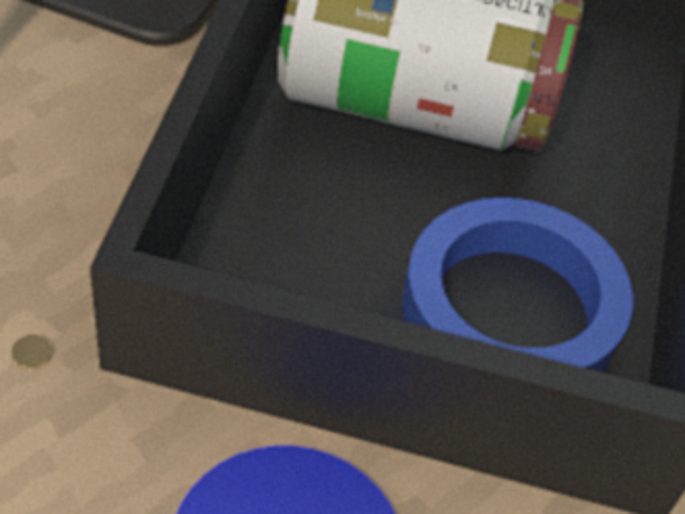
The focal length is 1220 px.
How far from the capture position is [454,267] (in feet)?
1.993

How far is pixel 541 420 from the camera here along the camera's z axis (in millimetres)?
497

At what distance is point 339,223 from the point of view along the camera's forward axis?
0.618 meters

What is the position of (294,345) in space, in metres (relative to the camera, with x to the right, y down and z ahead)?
(-0.020, 0.037, 0.500)

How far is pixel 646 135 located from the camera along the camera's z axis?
0.682m

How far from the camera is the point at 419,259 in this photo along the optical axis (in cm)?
57.7

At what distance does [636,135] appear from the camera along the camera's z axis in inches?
26.80

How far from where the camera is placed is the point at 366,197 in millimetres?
631

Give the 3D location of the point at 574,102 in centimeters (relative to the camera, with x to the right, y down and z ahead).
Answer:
(13.0, -8.7, 69.3)

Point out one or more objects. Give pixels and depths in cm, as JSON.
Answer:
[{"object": "jar", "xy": [428, 42], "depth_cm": 60.1}, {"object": "coin", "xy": [31, 351], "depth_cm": 55.1}]

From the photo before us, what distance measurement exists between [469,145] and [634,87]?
0.113 m

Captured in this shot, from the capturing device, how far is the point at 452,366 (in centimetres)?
48.4
